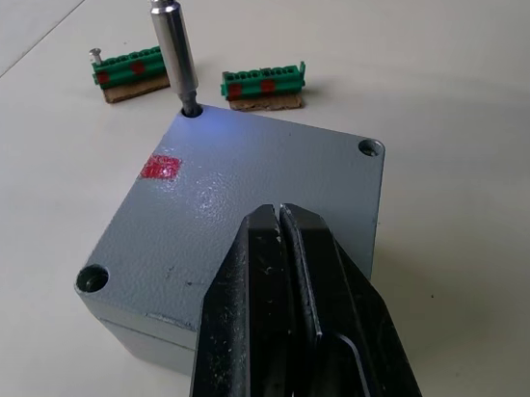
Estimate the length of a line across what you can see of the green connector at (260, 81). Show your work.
Actual span ≈ 4.8 cm
Opposite edges: (221, 87), (303, 76)
Apparent span = √((303 - 221)² + (87 - 76)²) = 83 px
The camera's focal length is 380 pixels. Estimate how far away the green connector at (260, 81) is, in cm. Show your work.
Depth = focal length · actual span / apparent span = 380 · 4.8 / 83 = 22.0 cm
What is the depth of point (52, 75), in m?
0.235
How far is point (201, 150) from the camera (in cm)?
12.5
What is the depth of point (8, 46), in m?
0.253
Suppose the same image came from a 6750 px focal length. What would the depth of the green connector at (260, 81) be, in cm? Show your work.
Depth = focal length · actual span / apparent span = 6750 · 4.8 / 83 = 390.4 cm
